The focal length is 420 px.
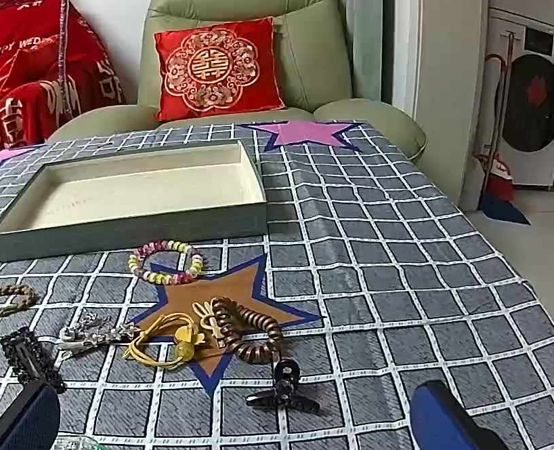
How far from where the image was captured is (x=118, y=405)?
23.2cm

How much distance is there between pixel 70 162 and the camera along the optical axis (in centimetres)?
54.2

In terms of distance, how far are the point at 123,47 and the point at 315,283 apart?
74.91 inches

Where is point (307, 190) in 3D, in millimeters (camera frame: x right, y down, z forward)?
(38, -43, 507)

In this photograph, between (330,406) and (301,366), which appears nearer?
(330,406)

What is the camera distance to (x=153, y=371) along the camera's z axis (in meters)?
0.261

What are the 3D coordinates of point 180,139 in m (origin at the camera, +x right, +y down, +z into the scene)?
(-0.166, -0.151, 0.707)

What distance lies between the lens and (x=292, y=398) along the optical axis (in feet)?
0.789

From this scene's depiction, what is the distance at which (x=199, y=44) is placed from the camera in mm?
1303

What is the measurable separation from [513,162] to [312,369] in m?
1.984

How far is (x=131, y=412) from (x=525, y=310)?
1.047ft

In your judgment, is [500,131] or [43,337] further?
[500,131]

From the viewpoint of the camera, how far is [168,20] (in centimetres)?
142.7

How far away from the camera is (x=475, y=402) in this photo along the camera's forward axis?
23.8 centimetres

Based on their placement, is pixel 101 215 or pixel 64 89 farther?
pixel 64 89

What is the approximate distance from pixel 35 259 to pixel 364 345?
0.331 meters

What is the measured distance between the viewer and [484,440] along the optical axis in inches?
2.91
